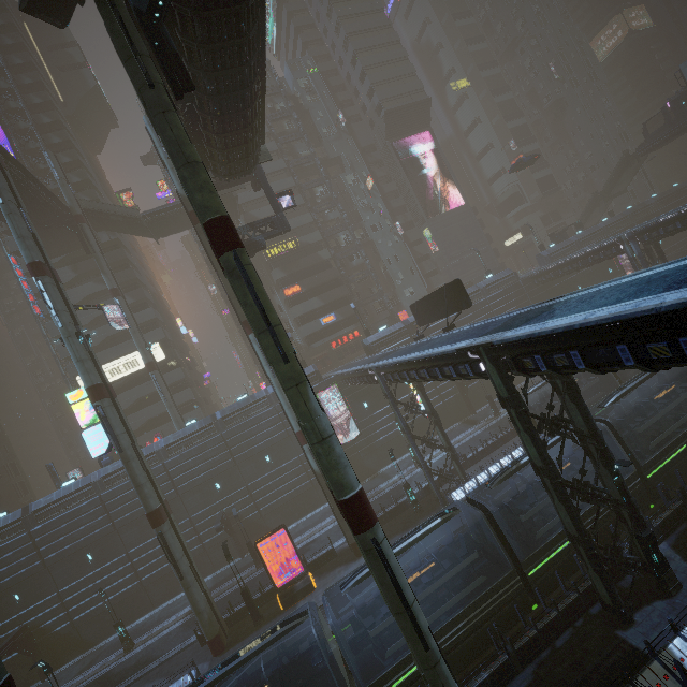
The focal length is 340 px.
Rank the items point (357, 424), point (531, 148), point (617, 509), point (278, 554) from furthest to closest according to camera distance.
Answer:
point (531, 148)
point (357, 424)
point (278, 554)
point (617, 509)

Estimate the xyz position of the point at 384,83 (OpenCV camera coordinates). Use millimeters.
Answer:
(6670, -42011, 55438)

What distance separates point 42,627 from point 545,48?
121 m

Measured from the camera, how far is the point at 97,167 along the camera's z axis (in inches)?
2255

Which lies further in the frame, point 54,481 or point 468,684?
point 54,481

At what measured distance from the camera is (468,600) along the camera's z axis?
15.2 metres

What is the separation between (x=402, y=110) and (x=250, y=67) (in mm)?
48531

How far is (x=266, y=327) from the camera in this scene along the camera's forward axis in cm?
1000

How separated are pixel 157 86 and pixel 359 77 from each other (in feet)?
195

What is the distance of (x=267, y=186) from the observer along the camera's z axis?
92.6 ft

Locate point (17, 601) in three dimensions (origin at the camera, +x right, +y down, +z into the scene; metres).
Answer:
(-28.66, 22.71, 30.22)

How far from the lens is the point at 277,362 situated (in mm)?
10047

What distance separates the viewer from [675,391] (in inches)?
761

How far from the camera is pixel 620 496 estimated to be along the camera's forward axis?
13906 mm

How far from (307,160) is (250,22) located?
41704 mm

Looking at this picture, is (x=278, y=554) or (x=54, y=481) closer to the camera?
(x=278, y=554)

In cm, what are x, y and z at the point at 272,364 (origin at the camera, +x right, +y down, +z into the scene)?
(-233, 68, 1121)

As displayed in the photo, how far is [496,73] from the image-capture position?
72562 mm

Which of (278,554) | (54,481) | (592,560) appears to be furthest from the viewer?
(54,481)

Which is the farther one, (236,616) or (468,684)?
(236,616)

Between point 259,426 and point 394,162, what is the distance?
48.2 metres

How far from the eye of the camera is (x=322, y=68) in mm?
59938

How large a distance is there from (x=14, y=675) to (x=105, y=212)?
148 ft
